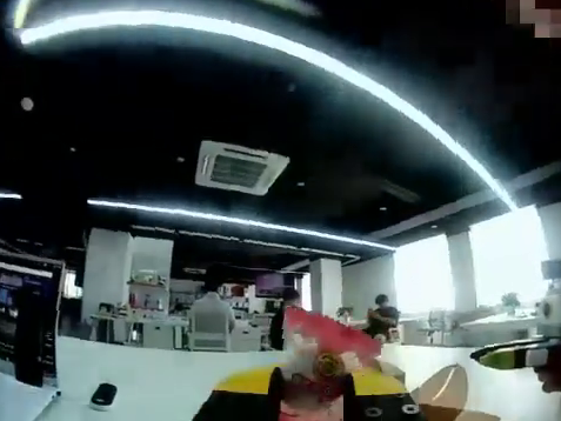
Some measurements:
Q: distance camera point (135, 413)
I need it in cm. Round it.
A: It's 26 cm away.
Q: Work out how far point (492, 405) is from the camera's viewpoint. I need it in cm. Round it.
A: Looks like 25 cm.
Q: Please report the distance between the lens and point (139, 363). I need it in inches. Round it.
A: Approximately 22 in.
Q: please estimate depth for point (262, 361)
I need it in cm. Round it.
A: Approximately 93 cm.
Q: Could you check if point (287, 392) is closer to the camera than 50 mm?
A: no
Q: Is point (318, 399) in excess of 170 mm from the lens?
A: no
